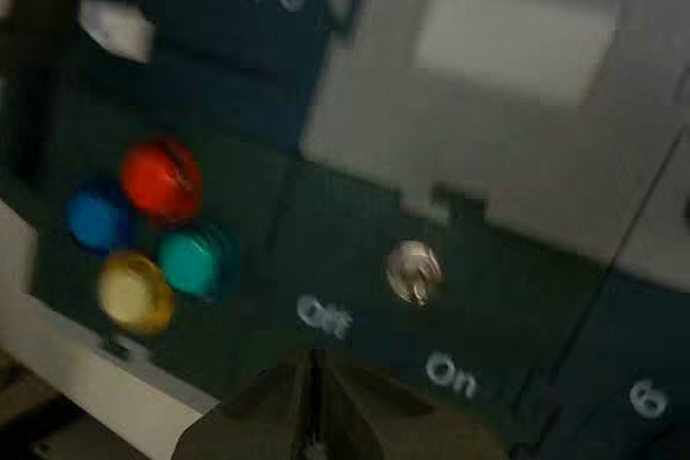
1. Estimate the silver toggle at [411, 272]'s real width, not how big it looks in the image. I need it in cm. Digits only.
1.8
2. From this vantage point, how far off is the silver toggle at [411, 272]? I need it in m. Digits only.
0.162
